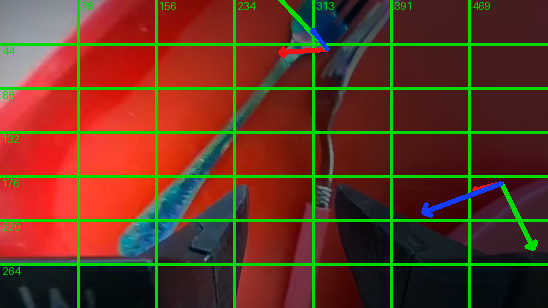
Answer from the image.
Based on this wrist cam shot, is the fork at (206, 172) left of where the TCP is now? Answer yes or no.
yes
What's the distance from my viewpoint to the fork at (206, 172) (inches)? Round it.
about 5in
